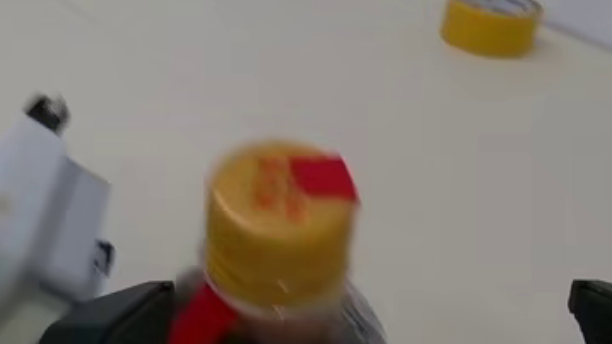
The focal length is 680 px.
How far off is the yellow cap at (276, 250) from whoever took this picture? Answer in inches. 4.5 in
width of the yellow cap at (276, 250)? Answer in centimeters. 2.5 cm
